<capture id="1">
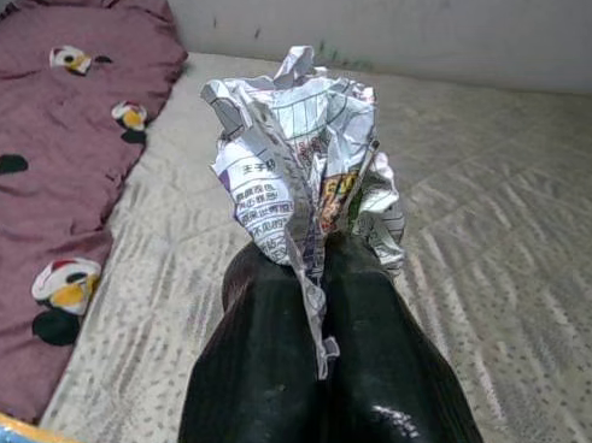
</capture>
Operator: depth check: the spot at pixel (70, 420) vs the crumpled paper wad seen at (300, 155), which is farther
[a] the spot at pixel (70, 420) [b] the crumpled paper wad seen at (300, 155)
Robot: a
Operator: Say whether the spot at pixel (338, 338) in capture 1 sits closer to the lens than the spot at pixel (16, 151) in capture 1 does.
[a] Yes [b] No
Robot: a
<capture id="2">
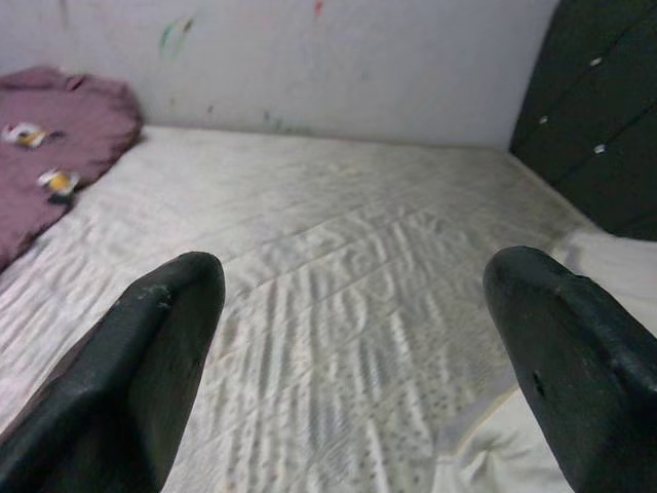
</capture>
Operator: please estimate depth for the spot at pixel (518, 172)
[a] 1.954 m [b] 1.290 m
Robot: b
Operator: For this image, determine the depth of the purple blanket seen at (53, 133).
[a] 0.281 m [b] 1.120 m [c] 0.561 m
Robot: b
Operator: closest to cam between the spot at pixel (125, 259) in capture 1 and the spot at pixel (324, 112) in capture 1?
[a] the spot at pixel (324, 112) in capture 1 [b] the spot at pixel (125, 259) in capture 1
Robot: a
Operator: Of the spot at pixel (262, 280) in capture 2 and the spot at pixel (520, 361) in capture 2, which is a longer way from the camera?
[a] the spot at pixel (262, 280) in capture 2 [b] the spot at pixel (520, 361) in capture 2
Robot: a
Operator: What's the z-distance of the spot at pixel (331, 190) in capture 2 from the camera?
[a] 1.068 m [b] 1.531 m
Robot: a
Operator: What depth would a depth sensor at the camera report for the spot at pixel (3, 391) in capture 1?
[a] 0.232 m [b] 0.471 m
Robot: b
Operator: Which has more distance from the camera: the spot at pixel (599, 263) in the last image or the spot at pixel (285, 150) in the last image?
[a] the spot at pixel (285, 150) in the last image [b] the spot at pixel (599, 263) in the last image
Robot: a
